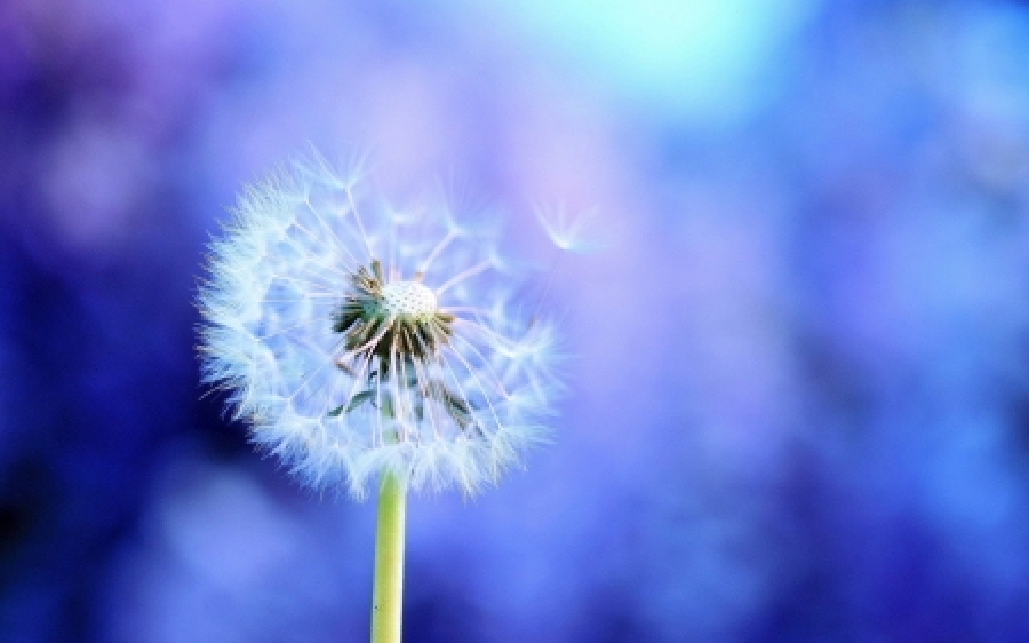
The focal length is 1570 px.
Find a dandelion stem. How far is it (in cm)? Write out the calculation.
Location: (389, 561)
Edges: (385, 641), (392, 474)
Size in pixels = √((392 − 385)² + (641 − 474)²) = 167 px
Actual size ≈ 2.0 cm
Depth = focal length × actual size ÷ size in pixels = 1570 × 2.0 ÷ 167 = 18.8 cm
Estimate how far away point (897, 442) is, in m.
0.248
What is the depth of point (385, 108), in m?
0.236
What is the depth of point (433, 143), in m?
0.237
